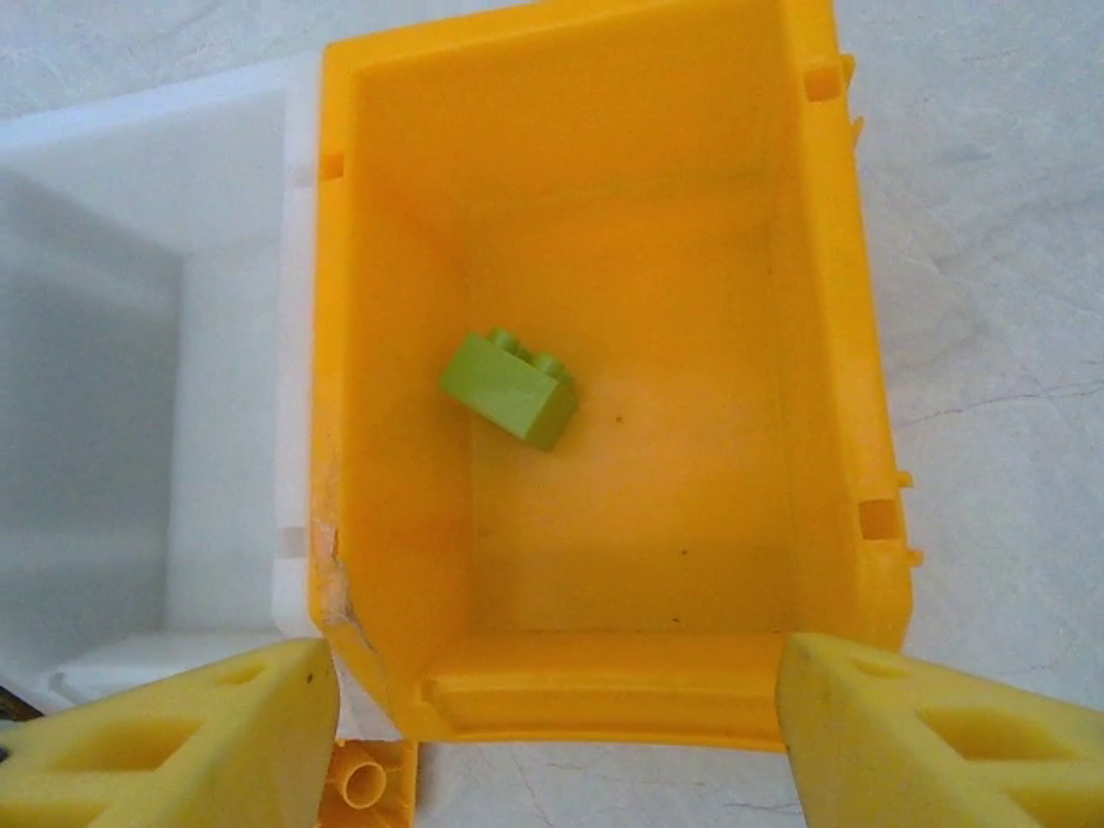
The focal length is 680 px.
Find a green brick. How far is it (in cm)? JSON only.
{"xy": [520, 388], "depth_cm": 18.9}
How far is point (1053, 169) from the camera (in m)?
0.20
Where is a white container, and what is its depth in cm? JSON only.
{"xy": [159, 207], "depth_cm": 22.9}
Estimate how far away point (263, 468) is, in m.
0.24
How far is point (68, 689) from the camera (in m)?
0.20
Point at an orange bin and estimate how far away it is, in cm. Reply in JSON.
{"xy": [614, 181], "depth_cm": 21.5}
